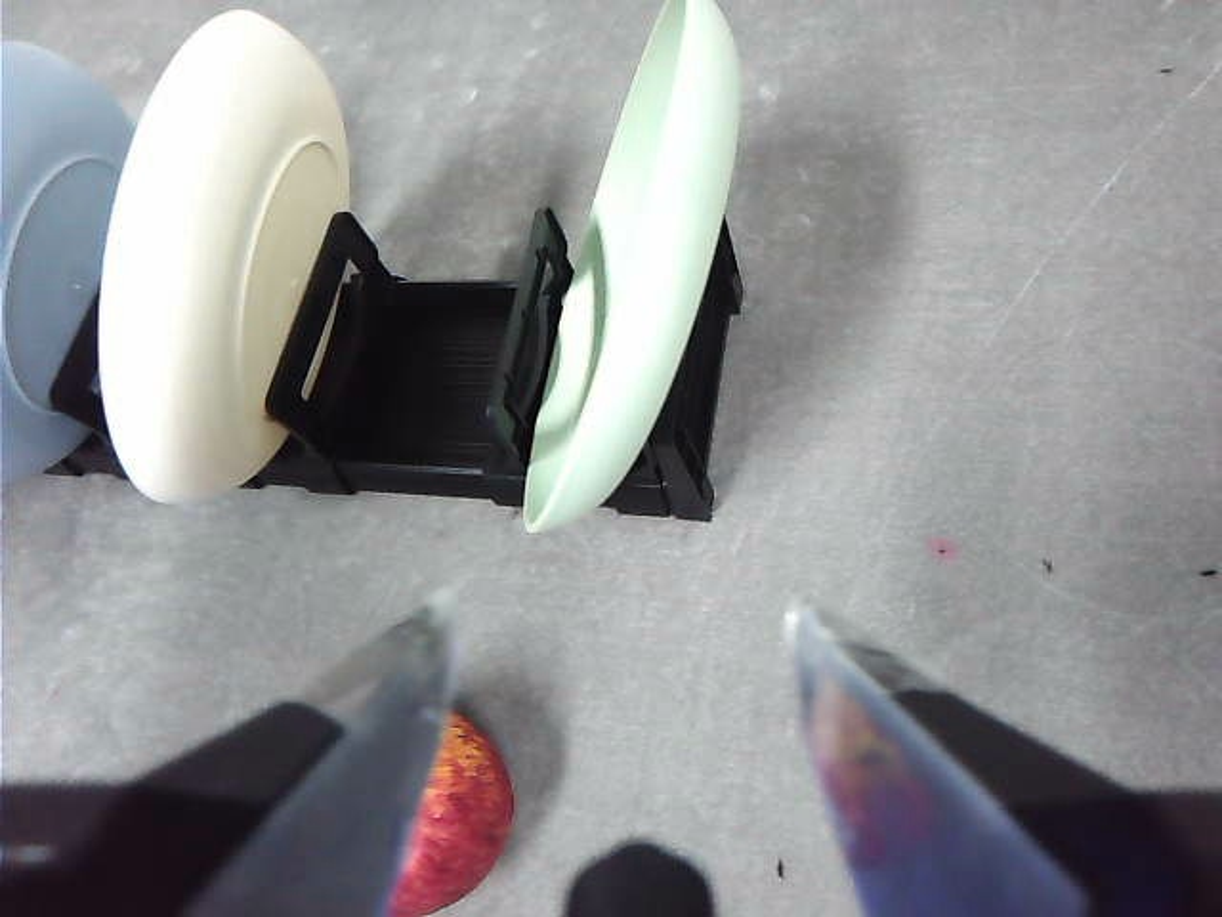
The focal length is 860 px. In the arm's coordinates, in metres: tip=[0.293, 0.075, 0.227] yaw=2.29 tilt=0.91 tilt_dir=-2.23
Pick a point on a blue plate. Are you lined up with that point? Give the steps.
Blue plate: at (65, 134)
Going straight down, the gripper lands at: (755, 813)
Gap right in the picture ≈ -0.254 m
Gap up in the picture ≈ 0.246 m
Picture right, in the arm's axes = (cos(yaw), sin(yaw)) = (cos(2.29), sin(2.29)) = (-0.659, 0.752)
Picture up, in the arm's axes = (-sin(yaw), cos(yaw)) = (-0.752, -0.659)
Move = gap right × picture right + gap up × picture up = -0.254 × (-0.659, 0.752) + 0.246 × (-0.752, -0.659) = (-0.018, -0.353) m
New position = tip + move = (0.293, 0.075) + (-0.018, -0.353) = (0.275, -0.278) m
Length of the move = √((-0.018)² + (-0.353)²) = 0.353 m
Lined up (within 0.02 m)? 0.353 ≥ 0.02, so no
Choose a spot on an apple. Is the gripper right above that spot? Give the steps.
Apple: at (464, 816)
Going straight down, the gripper lands at: (755, 813)
Gap right in the picture ≈ -0.092 m
Gap up in the picture ≈ -0.006 m
Picture right, in the arm's axes = (cos(yaw), sin(yaw)) = (cos(2.29), sin(2.29)) = (-0.659, 0.752)
Picture up, in the arm's axes = (-sin(yaw), cos(yaw)) = (-0.752, -0.659)
Move = gap right × picture right + gap up × picture up = -0.092 × (-0.659, 0.752) + (-0.006) × (-0.752, -0.659) = (0.065, -0.065) m
New position = tip + move = (0.293, 0.075) + (0.065, -0.065) = (0.358, 0.010) m
Length of the move = √(0.065² + (-0.065)²) = 0.092 m
Lined up (within 0.02 m)? 0.092 ≥ 0.02, so no
